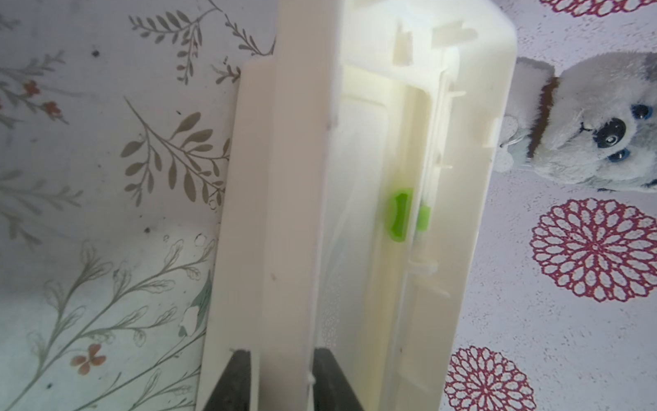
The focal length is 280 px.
Find the distance between the spot at (x=443, y=12) and the camera.

About 10.3 cm.

Am I right that the spot at (x=563, y=200) is closer to the camera than the spot at (x=181, y=208), or not? Write 1 for yes and 0 for no.

0

Give the depth of the spot at (x=424, y=135) relative to the camera.

13.6 cm or so.

Compute the depth of the spot at (x=520, y=241) in camera coordinates.

Close to 69.4 cm.

